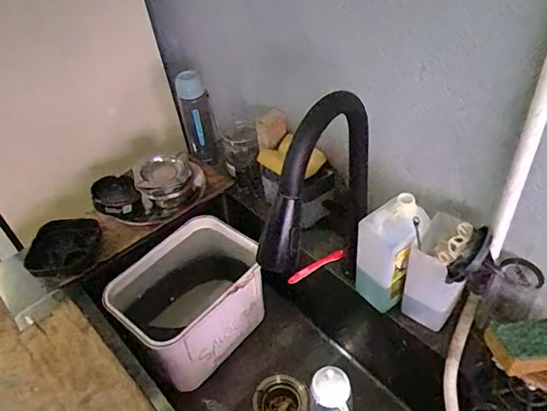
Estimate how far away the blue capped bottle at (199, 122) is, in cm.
109.2
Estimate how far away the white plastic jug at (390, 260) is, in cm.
76.8
